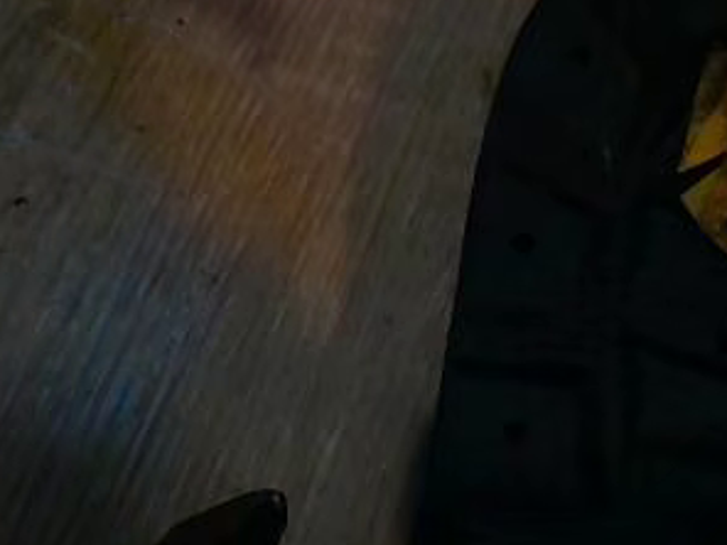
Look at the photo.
camera to the point at x=138, y=479 distance pls
Say it as you would aloud.
fifteen centimetres
For this image, determine the depth of the point at x=143, y=340. Say it as you would aloud.
sixteen centimetres
Which of the point at x=332, y=524 and the point at x=79, y=165 is the camera farther from?
the point at x=79, y=165
Which one is more in the foreground, the point at x=686, y=438 or the point at x=283, y=123?
the point at x=686, y=438
